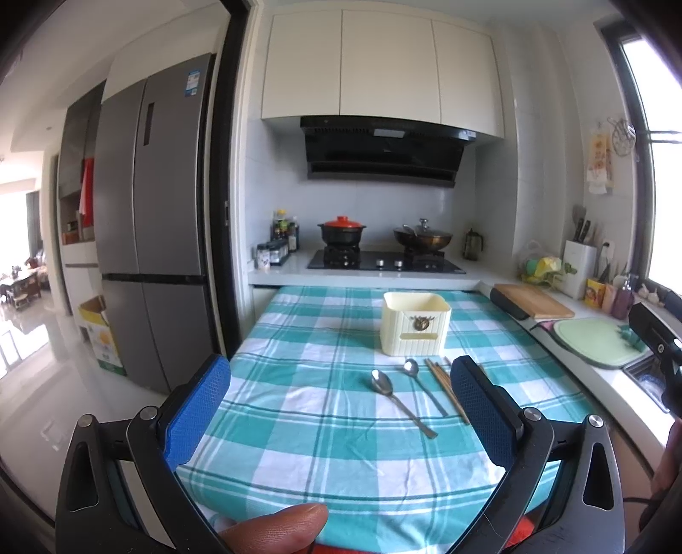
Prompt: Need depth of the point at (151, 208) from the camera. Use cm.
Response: Somewhere near 94.5 cm.

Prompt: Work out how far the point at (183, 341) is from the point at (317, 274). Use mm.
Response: They're about 765 mm apart.

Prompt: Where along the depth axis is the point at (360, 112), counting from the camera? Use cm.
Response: 103.9 cm from the camera.

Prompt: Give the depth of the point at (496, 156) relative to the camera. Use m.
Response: Maybe 1.145 m.

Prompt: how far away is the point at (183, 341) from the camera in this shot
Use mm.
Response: Roughly 1129 mm from the viewpoint.

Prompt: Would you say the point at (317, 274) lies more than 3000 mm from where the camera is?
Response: No

